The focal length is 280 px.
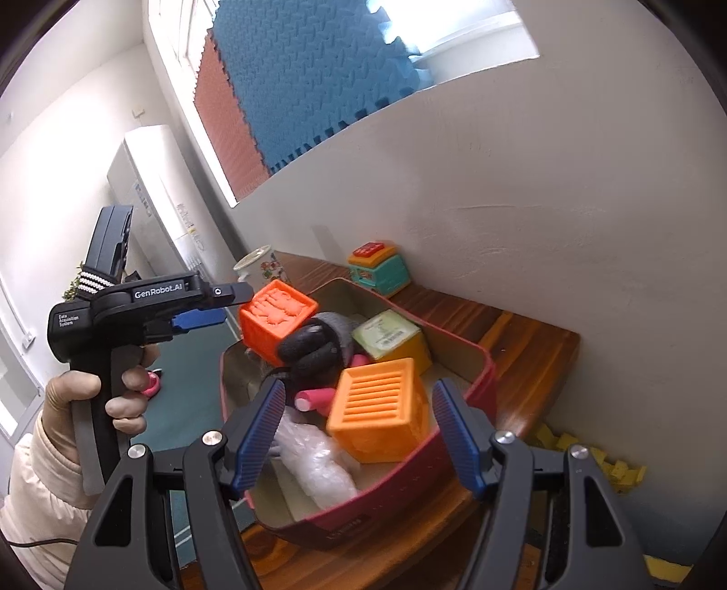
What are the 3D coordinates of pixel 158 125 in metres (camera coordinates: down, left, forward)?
(-1.061, 1.151, 1.032)

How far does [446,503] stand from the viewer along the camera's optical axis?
0.139 metres

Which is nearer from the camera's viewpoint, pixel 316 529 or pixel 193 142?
pixel 316 529

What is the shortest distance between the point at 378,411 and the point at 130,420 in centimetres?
17.6

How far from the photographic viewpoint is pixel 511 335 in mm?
230

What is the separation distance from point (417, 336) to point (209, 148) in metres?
1.319

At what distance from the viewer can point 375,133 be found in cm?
25.1

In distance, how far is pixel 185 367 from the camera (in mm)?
465

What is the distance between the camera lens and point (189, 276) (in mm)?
162

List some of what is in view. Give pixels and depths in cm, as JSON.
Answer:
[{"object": "tin", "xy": [262, 266], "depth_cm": 47.5}, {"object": "slatted orange cube", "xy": [377, 409], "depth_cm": 16.3}, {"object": "yellow box", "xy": [391, 334], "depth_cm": 22.9}, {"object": "crumpled plastic bag", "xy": [318, 463], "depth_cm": 15.6}]

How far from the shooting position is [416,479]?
0.136 meters

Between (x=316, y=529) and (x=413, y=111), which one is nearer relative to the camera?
(x=316, y=529)

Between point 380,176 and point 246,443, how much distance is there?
0.301 metres

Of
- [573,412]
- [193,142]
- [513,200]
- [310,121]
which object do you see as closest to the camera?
[513,200]

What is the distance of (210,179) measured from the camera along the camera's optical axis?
1335mm

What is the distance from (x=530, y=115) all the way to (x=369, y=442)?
24.0cm

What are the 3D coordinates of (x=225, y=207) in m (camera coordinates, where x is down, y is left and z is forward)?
(-0.576, 0.749, 1.380)

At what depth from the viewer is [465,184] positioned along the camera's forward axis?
21.2cm
